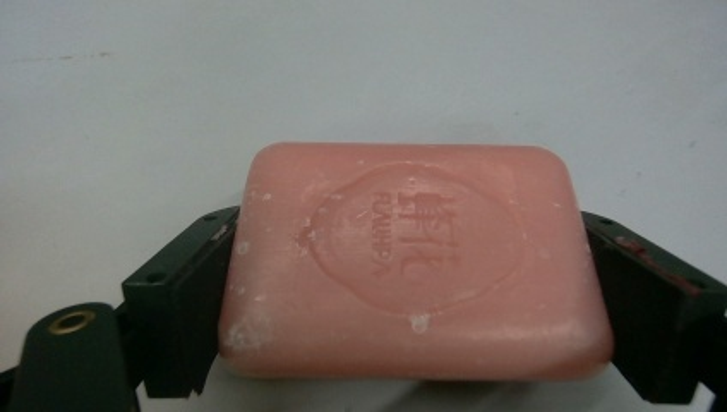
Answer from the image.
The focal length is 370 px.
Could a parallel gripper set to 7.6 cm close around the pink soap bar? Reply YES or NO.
YES
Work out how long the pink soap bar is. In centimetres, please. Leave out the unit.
6.6
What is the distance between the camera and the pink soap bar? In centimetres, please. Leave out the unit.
6.5
